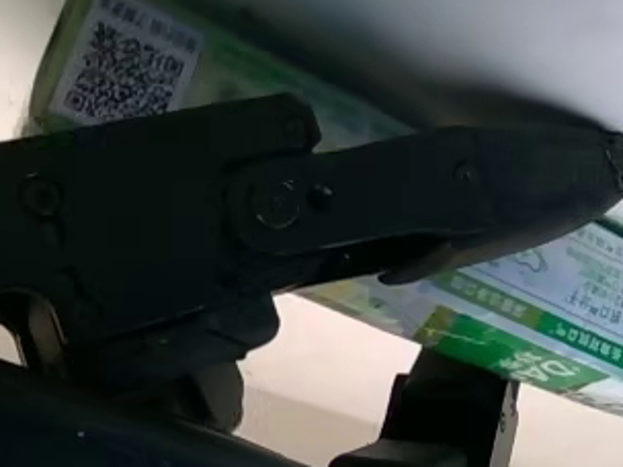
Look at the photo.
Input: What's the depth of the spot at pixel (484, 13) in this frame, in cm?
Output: 11.1
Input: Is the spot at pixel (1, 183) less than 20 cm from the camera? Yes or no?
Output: Yes
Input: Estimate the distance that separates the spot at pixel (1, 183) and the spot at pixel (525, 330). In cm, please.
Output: 8.7
